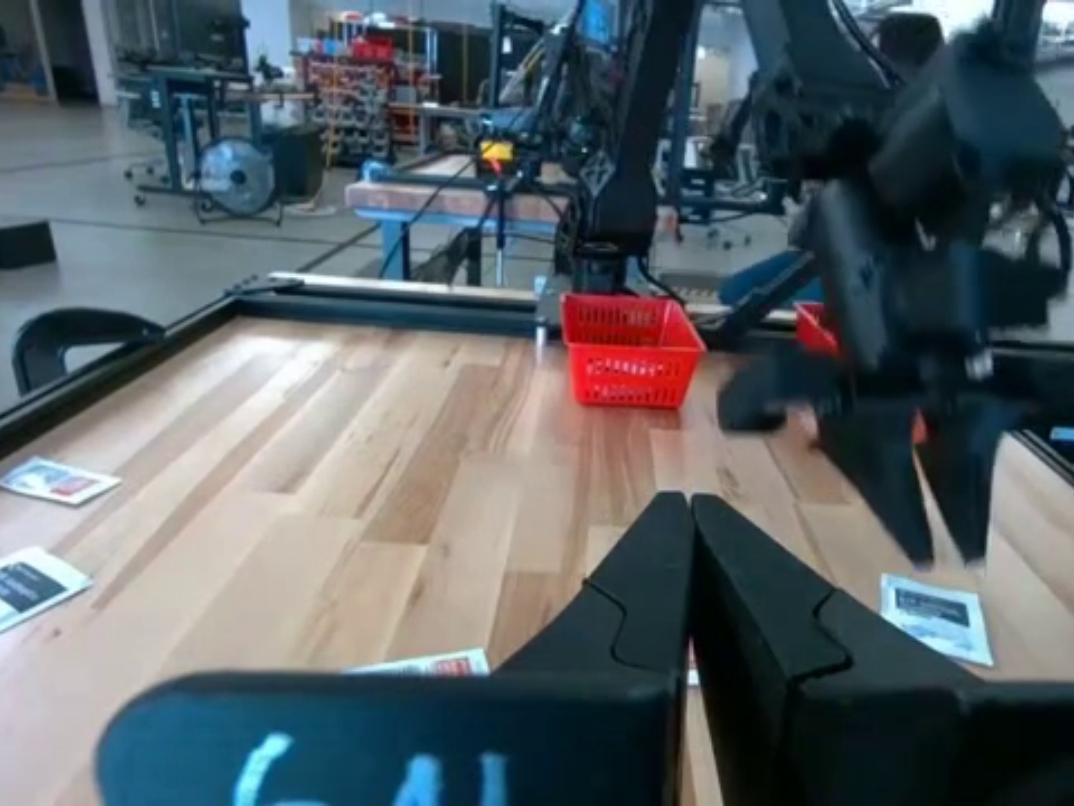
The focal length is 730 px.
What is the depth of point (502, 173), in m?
1.790
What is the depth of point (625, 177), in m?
0.669
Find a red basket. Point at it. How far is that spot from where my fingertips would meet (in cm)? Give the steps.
Where the fingertips would meet: pixel (698, 538), depth ≈ 11.0 cm
Red basket: pixel (658, 357), depth ≈ 59.5 cm
Forward = object depth - fingertip depth = 59.5 - 11.0 = 48.5 cm
Right of the fingertips ≈ 1.3 cm
Down from the fingertips ≈ -6.4 cm
Distance = √(forward² + right² + down²) = √(48.5² + 1.3² + (-6.4)²) = 48.9 cm
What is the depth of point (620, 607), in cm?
6.9
